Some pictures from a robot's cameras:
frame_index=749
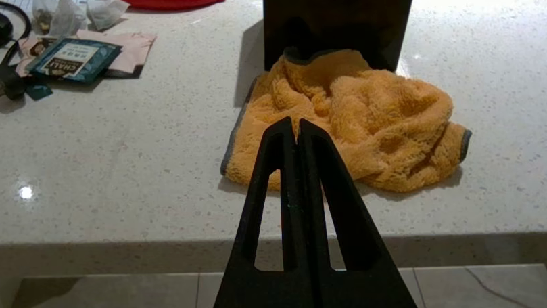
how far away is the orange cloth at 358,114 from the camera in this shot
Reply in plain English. It's 35.6 centimeters away.
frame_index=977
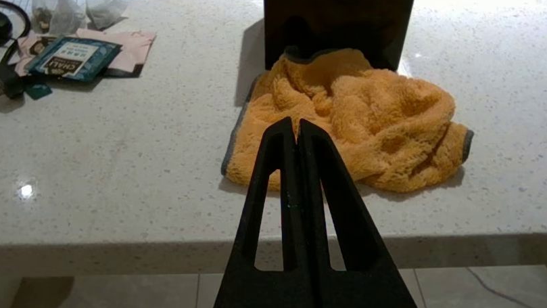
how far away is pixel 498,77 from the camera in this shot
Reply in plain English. Pixel 498,77 sits about 43.6 centimeters away.
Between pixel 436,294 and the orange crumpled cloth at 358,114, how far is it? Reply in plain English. Just about 95.1 centimeters.
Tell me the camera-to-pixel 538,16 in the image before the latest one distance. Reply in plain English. It's roughly 54.2 centimeters from the lens.
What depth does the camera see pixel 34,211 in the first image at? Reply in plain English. Maybe 30.8 centimeters.
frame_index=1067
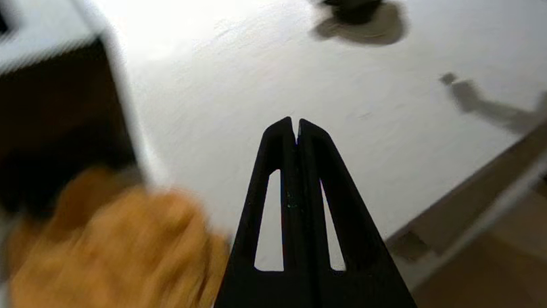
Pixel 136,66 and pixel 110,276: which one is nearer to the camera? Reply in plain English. Should be pixel 110,276.
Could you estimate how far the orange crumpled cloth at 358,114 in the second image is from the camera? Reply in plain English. Close to 35.4 centimeters.
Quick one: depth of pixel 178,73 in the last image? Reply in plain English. 50.5 centimeters from the camera.
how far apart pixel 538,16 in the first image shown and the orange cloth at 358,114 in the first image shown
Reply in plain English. About 34.4 centimeters.
